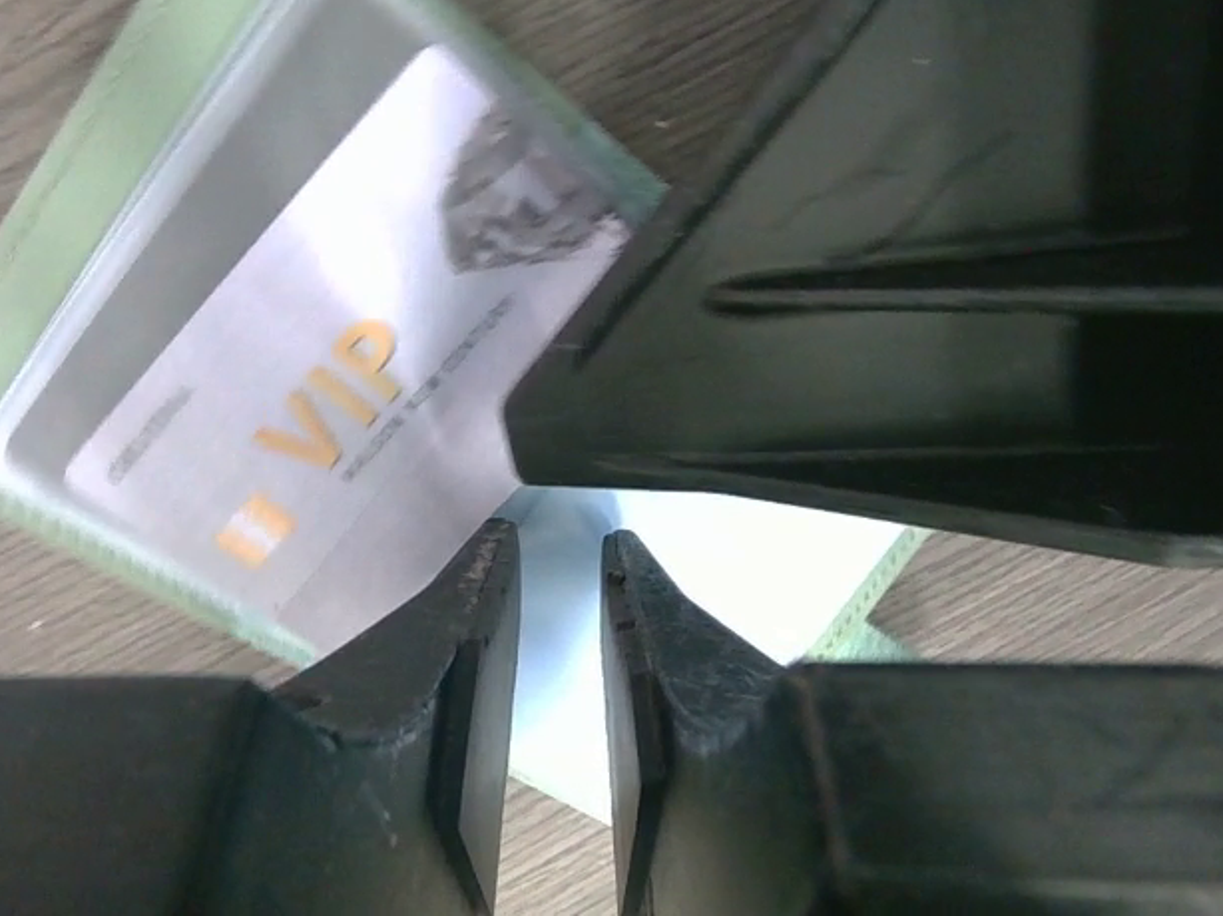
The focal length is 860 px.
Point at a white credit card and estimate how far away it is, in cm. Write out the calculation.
Location: (297, 458)
Opposite edges: (202, 580), (560, 161)
Span in the image = sqrt((560 - 202)^2 + (580 - 161)^2) = 551 px
True span: about 8.9 cm
Distance = focal length * true span / span in the image = 860 * 8.9 / 551 = 13.9 cm
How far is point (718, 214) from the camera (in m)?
0.091
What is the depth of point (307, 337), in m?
0.131
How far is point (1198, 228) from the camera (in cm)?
7.4
